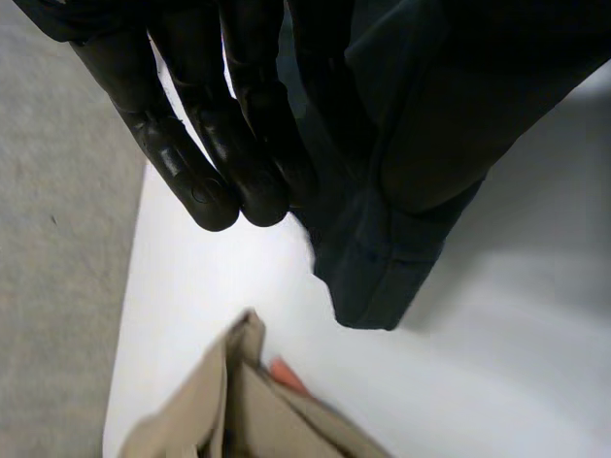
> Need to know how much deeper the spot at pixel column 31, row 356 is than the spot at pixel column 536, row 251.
Around 353 millimetres.
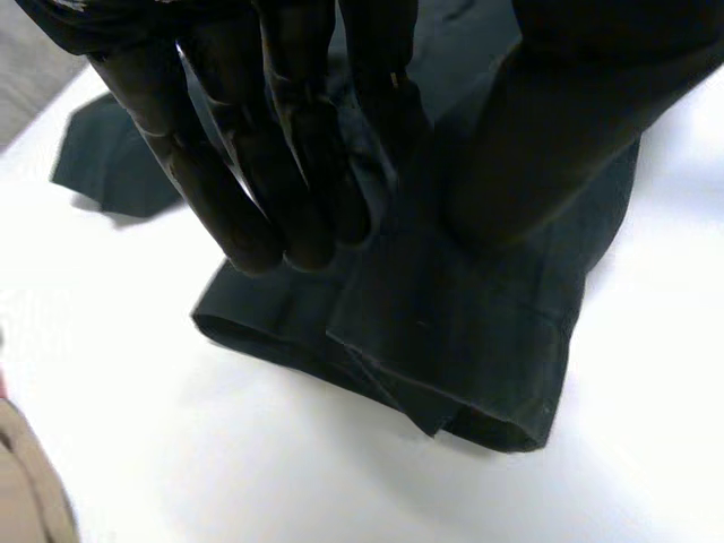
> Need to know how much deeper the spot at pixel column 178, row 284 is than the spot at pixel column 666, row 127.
Around 83 millimetres.
